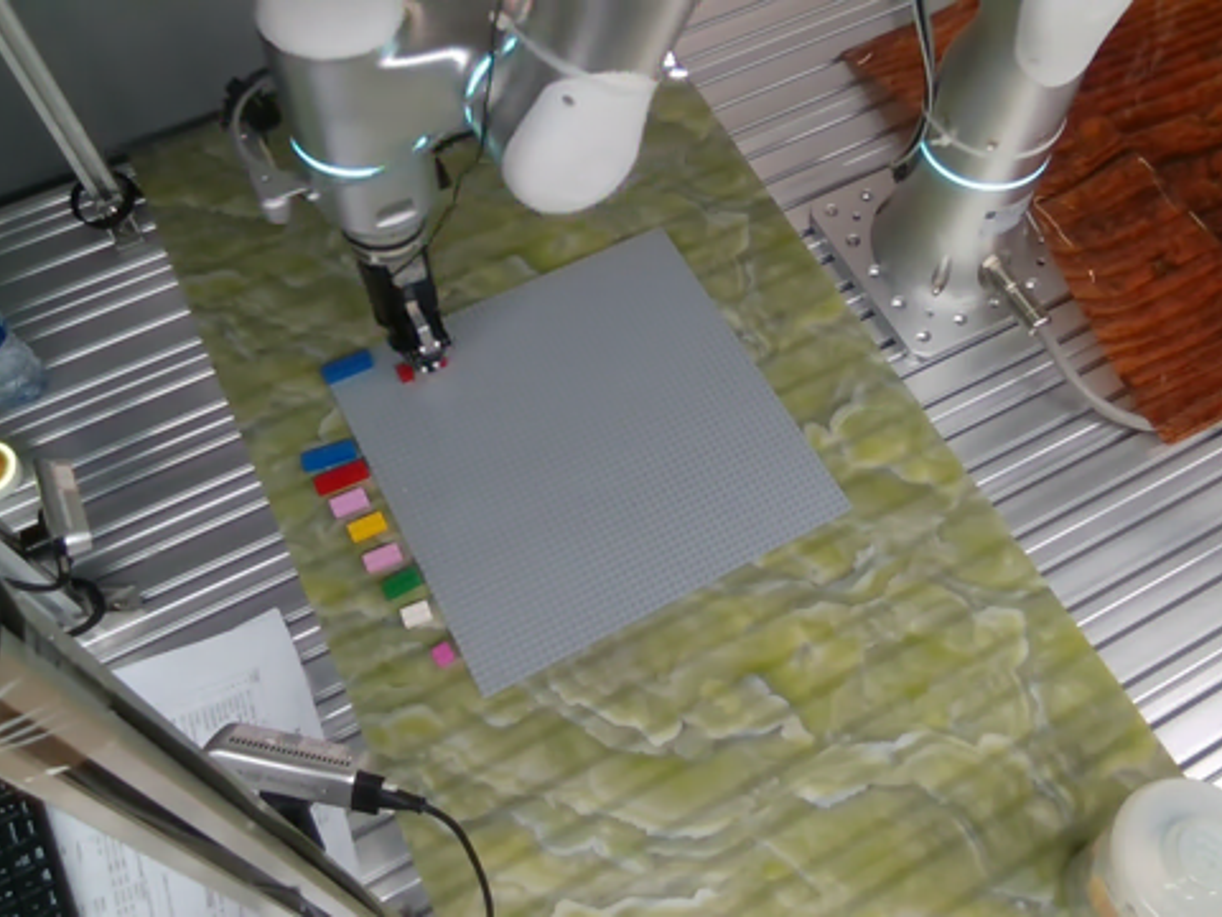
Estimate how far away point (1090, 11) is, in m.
0.907
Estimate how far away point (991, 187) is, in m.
1.082
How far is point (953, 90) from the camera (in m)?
1.021
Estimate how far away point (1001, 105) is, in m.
0.996
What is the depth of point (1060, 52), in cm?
93.7
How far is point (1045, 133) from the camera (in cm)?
103.4
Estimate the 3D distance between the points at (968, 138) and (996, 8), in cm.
13.6
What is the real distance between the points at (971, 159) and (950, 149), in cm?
2.1
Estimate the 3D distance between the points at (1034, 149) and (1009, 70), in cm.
10.4
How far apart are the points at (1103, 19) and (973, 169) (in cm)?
17.8
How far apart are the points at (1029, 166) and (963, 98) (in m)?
0.102
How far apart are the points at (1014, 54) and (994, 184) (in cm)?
15.3
